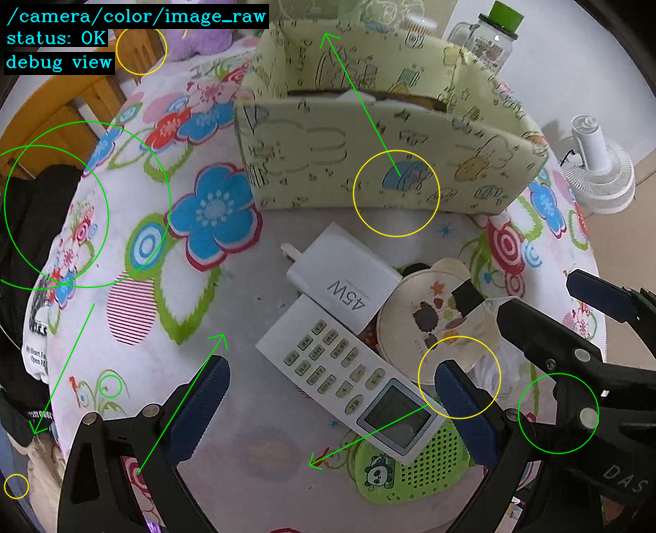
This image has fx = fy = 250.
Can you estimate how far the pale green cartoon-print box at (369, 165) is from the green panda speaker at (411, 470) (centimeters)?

approx. 20.2 cm

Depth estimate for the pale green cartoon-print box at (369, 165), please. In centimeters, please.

approx. 12.9 cm

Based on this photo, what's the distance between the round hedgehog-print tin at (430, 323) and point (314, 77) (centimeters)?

approx. 23.8 cm

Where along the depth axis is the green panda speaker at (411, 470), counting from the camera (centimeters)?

approx. 13.7 cm

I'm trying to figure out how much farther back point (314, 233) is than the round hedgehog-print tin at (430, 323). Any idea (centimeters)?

approx. 3.0 cm

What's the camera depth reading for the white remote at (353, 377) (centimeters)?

approx. 13.6 cm

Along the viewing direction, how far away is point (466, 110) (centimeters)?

approx. 17.2 cm

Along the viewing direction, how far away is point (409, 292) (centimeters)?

approx. 15.7 cm

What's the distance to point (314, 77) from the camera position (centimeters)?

approx. 17.8 cm

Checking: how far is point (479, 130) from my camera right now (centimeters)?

approx. 9.6 cm

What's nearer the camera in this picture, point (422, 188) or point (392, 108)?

point (392, 108)

